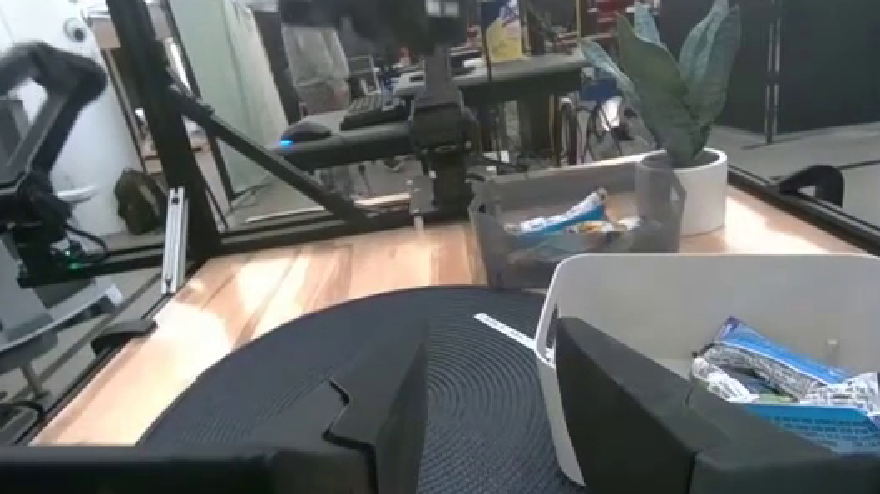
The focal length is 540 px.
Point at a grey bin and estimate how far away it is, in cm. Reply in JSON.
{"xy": [519, 197], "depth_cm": 69.0}
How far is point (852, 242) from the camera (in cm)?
51.0
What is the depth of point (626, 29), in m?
0.510
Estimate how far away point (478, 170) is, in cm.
77.5
